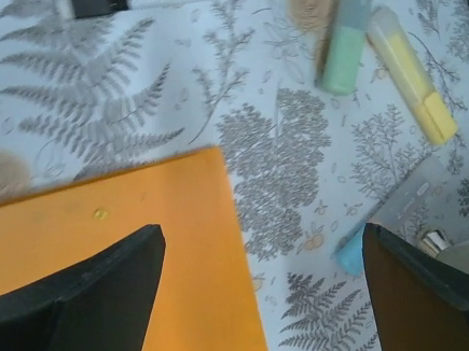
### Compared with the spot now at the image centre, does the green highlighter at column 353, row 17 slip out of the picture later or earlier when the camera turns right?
Later.

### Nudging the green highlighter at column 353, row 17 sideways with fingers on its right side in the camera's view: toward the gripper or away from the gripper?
Toward the gripper.

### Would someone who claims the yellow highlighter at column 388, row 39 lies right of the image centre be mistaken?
No.

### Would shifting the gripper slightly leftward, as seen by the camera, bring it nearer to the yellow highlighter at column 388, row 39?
No.

